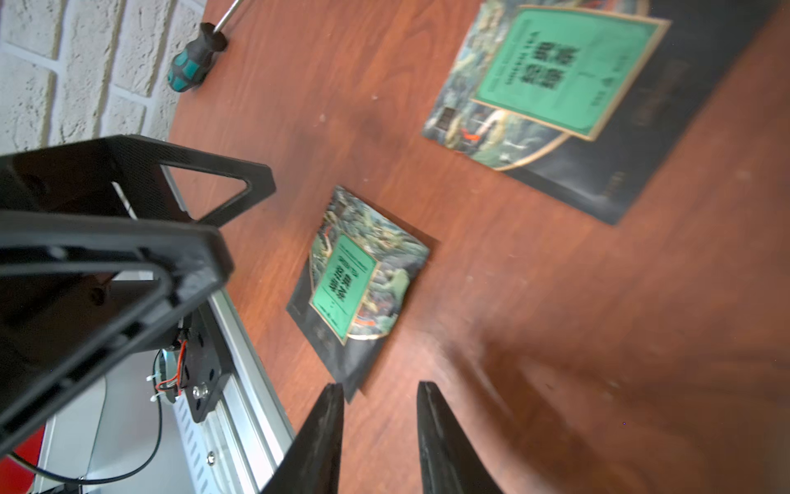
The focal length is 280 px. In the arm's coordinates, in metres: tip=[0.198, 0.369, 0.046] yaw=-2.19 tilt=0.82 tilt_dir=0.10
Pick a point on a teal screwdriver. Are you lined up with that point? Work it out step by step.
Teal screwdriver: at (190, 66)
Spot straight below the gripper: (382, 400)
Gap right in the image ~ -0.279 m
Gap up in the image ~ 0.255 m
Image right, in the arm's axes = (cos(yaw), sin(yaw)) = (cos(-2.19), sin(-2.19)) = (-0.580, -0.814)
Image up, in the arm's axes = (-sin(yaw), cos(yaw)) = (0.814, -0.580)
Move = gap right * image right + gap up * image up = -0.279 * (-0.580, -0.814) + 0.255 * (0.814, -0.580) = (0.369, 0.079) m
Goal = tip + move = (0.198, 0.369) + (0.369, 0.079) = (0.567, 0.448) m
Length of the move = sqrt(0.369**2 + 0.079**2) = 0.377 m
Lined up (within 0.02 m)? 0.377 >= 0.02, so no
